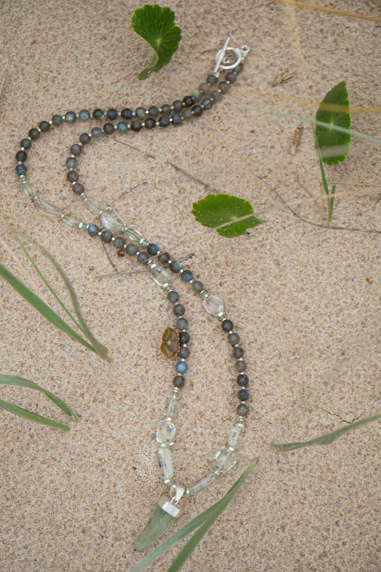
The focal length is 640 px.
From this photo, how wide is the green kyanite pendant at column 159, row 520? Close to 0.5 in.
What's the grasp width for the round green leaf at column 225, row 214? roughly 0.9 in
gripper aperture needed for the silver toggle clasp at column 225, row 60? Just about 0.5 in.
Grasp planning: width of the green leaf at column 337, row 118? It's about 0.7 in across.
What's the distance from my viewpoint to the round green leaf at column 225, row 214? It's about 13.7 in away.
How far back from the lens is the green kyanite pendant at column 159, row 520? Looks like 13.8 in.
how long is the green kyanite pendant at column 159, row 520 actually, not in the image I'd guess 1.6 in.
